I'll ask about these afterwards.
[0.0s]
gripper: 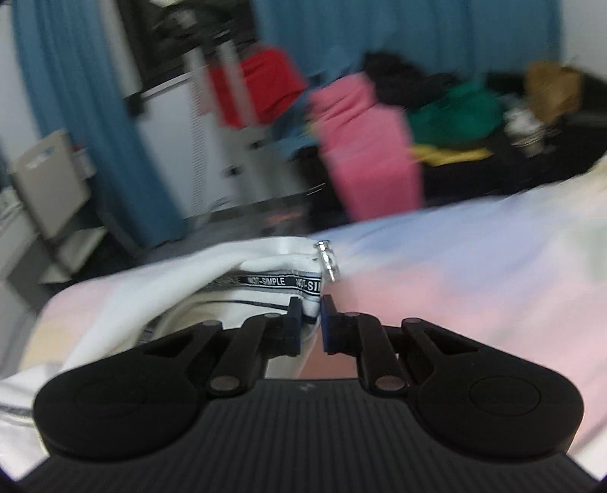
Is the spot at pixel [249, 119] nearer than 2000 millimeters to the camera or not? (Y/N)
Y
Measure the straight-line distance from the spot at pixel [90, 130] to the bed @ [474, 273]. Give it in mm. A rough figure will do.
~1693 millimeters
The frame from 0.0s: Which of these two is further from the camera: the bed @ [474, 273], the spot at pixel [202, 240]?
the spot at pixel [202, 240]
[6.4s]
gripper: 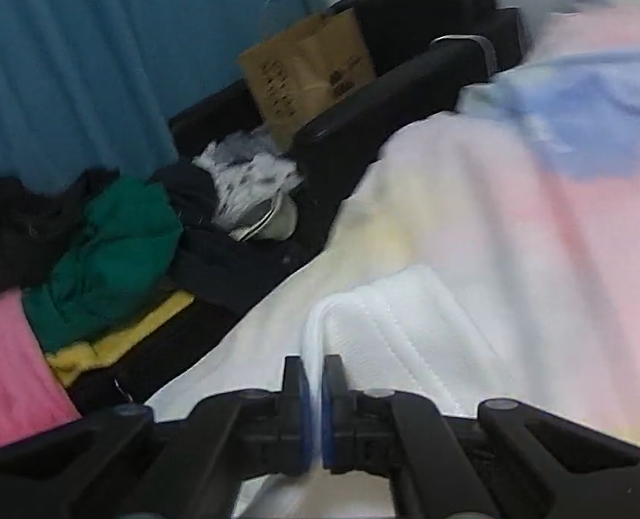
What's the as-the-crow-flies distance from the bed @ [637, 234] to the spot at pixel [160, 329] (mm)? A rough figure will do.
~687 millimeters
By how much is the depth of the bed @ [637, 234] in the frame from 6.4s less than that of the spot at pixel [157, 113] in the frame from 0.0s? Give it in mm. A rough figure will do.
872 millimeters
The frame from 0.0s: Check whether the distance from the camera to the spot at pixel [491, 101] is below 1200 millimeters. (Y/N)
Y
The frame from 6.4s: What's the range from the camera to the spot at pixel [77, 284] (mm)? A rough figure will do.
~887 millimeters
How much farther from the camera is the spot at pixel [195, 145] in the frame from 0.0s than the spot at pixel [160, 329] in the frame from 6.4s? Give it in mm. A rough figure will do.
519 millimeters
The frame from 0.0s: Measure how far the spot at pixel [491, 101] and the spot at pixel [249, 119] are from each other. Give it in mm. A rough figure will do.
~847 millimeters
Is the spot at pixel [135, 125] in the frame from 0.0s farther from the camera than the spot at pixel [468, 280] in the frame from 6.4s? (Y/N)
Y
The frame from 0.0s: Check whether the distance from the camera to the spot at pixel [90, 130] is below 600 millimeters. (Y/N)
N
